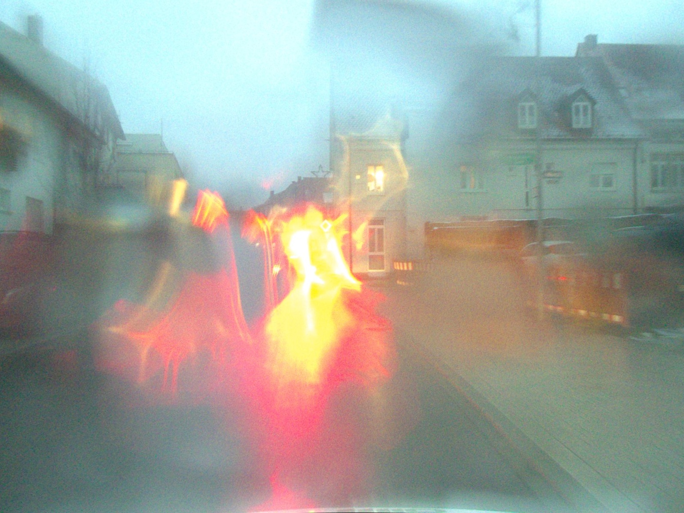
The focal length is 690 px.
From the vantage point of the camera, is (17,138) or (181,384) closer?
(181,384)

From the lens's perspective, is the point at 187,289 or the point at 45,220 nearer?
the point at 45,220

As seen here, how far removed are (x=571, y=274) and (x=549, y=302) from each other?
1.26 metres

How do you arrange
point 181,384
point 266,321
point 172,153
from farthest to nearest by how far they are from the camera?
point 172,153, point 266,321, point 181,384

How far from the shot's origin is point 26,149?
1037 inches

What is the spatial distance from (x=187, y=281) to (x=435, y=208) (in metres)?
14.4

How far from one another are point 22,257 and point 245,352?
5144 mm

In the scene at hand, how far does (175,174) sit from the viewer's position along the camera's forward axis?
73374mm

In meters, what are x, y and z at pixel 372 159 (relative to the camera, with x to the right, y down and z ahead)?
(1.59, -4.70, 35.15)

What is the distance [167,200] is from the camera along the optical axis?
73296mm

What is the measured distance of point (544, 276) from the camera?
1392cm

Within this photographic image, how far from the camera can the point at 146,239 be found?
72731mm

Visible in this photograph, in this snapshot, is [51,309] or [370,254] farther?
[370,254]

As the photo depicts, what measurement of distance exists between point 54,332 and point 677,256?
468 inches

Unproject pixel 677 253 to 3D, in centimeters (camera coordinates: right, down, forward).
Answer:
(619, -5, 1261)

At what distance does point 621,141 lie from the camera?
116 ft

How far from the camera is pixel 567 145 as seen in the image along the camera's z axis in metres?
35.3

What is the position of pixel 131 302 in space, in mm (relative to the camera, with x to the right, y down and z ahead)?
(-6702, 1377, 22163)

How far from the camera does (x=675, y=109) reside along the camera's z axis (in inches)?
1487

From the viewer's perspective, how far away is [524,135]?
35.2 meters

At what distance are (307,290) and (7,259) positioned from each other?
11.7 m

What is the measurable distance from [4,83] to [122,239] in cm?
1641

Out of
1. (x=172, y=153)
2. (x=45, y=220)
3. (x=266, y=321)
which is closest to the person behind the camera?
(x=266, y=321)
